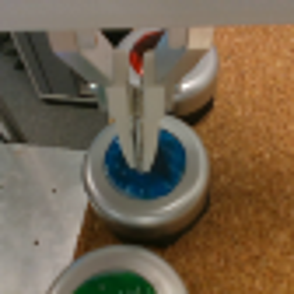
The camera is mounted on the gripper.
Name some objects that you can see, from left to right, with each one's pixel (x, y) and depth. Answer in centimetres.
silver metal plate: [43, 204]; 69.1 cm
silver green round container: [113, 267]; 16.5 cm
silver green round container: [131, 218]; 17.7 cm

